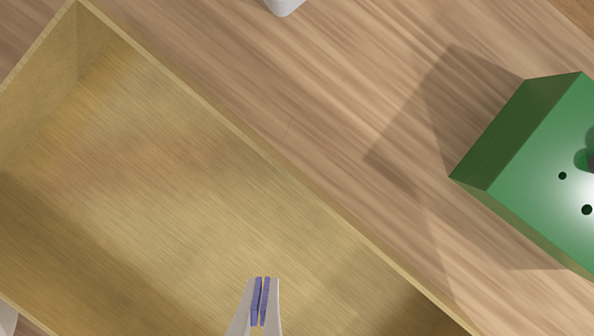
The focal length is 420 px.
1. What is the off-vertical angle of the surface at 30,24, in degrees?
90 degrees.
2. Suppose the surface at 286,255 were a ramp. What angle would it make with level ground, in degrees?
0 degrees.
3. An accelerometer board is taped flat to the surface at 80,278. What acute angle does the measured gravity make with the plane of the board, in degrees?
0 degrees.
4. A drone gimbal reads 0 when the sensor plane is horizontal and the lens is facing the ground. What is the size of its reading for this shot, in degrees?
7 degrees.
